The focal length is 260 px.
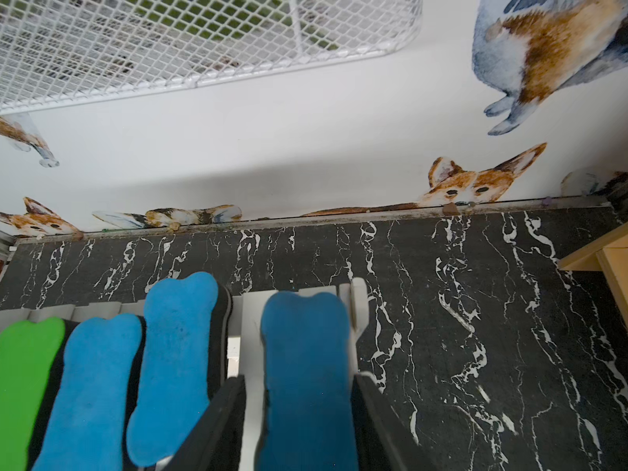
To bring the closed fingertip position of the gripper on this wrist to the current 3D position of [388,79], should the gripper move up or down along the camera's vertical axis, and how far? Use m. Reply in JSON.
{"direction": "up", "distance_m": 0.212}

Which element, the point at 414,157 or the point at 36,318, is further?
the point at 414,157

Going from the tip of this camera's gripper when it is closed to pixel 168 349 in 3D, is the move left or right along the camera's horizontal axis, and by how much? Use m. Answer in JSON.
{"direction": "left", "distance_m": 0.061}

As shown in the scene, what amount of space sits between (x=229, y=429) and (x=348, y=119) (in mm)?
334

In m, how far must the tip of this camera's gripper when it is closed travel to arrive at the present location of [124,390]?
0.08

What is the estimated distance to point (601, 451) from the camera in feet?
1.04

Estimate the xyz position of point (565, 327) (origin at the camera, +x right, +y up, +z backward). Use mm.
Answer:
(337, -115, -375)

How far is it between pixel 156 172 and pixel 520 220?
59.4cm

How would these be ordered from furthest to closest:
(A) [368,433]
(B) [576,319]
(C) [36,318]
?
(B) [576,319] → (C) [36,318] → (A) [368,433]

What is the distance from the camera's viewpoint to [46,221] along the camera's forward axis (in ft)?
1.72

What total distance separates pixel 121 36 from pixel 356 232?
38.3 cm

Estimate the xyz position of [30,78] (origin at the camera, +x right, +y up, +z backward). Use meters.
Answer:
(-0.176, 0.091, -0.154)

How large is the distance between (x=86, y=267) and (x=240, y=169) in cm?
37.8

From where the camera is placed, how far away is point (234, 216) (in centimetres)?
52.2

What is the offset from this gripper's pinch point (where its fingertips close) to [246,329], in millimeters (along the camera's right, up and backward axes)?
(-31, 5, -44)

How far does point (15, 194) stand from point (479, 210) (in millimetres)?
829

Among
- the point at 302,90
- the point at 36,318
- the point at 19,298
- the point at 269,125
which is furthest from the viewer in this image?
the point at 19,298

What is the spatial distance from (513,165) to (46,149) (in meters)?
0.70

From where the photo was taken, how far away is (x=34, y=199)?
468 millimetres

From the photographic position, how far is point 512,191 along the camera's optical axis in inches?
18.28

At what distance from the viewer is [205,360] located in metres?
0.11

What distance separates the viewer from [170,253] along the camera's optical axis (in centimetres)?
48.8

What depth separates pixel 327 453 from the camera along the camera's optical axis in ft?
0.28

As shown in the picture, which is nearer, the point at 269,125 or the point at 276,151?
the point at 269,125

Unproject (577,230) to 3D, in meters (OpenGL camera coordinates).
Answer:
(0.403, 0.006, -0.429)

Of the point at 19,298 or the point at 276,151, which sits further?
the point at 19,298

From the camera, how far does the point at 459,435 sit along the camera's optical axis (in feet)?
1.09
